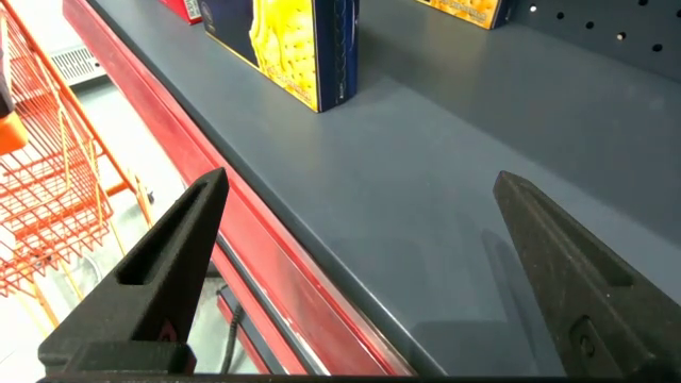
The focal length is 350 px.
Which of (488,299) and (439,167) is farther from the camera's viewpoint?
(439,167)

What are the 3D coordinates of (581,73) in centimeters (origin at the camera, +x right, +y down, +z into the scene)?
(20.7, -10.0, 29.3)

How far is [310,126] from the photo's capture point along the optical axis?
0.818ft

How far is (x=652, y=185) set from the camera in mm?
215

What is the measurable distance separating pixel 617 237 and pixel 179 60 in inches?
13.52

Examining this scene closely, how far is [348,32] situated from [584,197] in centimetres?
18.0

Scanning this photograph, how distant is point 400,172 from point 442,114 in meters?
0.070

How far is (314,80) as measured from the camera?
0.237m

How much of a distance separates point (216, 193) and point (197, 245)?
0.022 metres

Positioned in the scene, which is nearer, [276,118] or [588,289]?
[588,289]

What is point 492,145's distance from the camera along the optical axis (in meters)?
0.237

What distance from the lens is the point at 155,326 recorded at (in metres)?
0.072

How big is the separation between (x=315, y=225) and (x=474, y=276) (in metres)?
0.087

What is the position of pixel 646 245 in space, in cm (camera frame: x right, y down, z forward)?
(16.9, 3.0, 18.9)

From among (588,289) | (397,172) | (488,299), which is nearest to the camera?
(588,289)

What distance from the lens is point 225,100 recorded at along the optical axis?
0.266 meters

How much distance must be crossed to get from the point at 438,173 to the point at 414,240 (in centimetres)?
5.5

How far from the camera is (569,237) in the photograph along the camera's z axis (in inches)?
3.50

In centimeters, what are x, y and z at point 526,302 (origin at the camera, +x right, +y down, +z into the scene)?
(9.0, 5.3, 16.5)

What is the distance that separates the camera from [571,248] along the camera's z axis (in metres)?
0.085

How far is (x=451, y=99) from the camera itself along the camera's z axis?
0.269 meters

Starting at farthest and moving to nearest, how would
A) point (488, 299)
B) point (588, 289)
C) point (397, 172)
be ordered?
point (397, 172)
point (488, 299)
point (588, 289)

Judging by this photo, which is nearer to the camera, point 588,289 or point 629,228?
point 588,289
